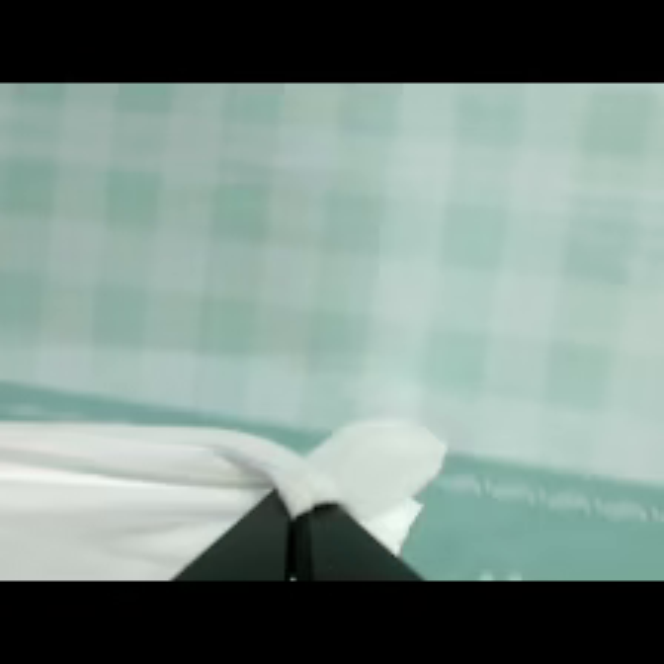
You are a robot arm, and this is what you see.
- Could you work out the distance between the point at (621, 499) and the point at (653, 250) in cm? Reply in plain English.
- roughly 16.3 centimetres
- Next, the distance between the point at (105, 312) and the point at (552, 312). Use cm. Reply in plain English.
- Around 31.1 centimetres.
- How far off is the point at (621, 499) from whoever took this picture in cm? Reply in plain English.
- 44.3 centimetres.
- How far off is the point at (117, 170) from the point at (484, 179) in cm? Reply in plain English.
- That's roughly 25.7 centimetres.
- Find the depth of the point at (105, 312). Use cm. Reply in plain English.
- Maybe 49.2 centimetres.
